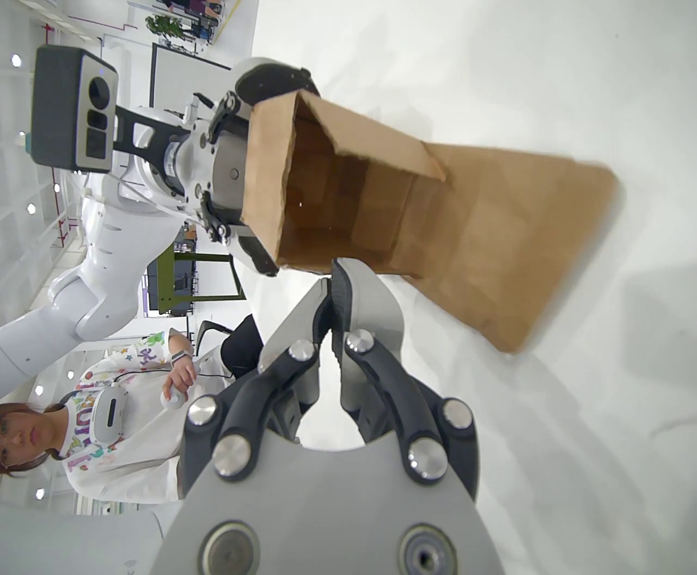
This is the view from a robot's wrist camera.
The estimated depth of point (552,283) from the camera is 0.098 meters.
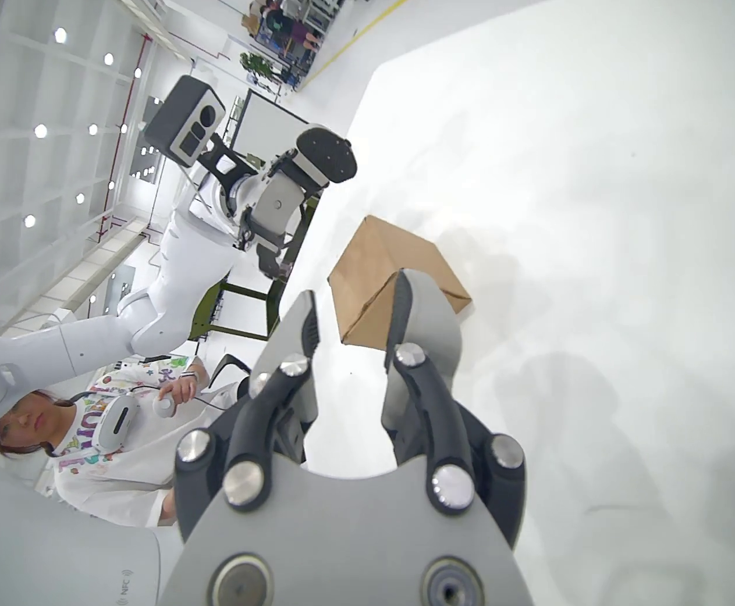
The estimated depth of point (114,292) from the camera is 5.103 meters.
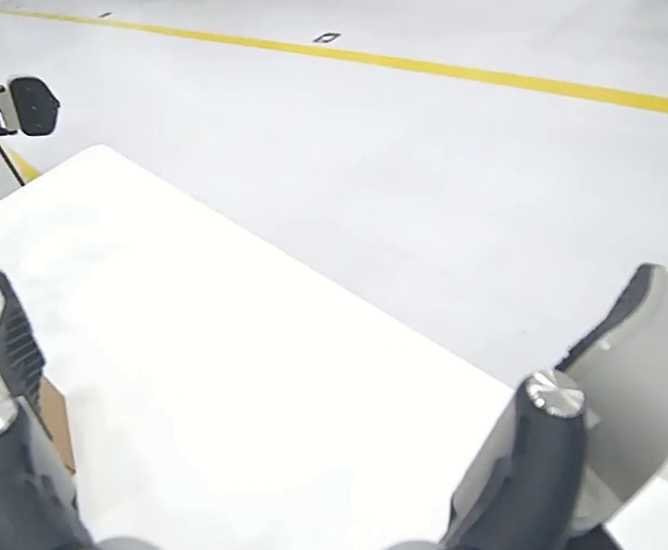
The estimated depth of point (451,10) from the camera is 2.430 meters.
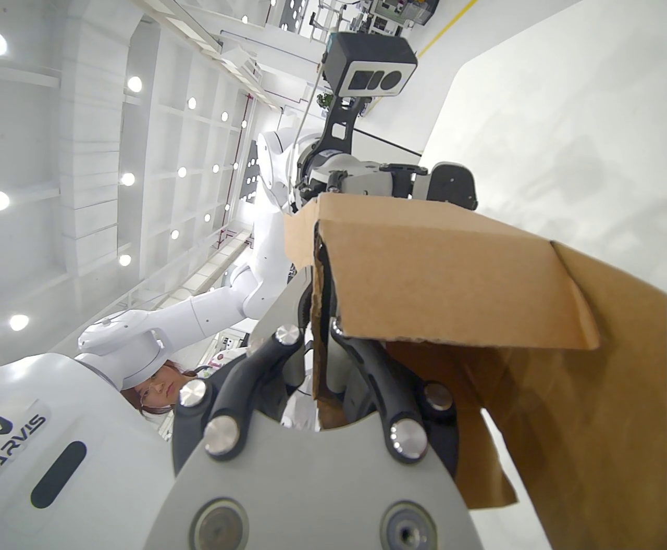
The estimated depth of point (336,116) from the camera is 0.247 meters.
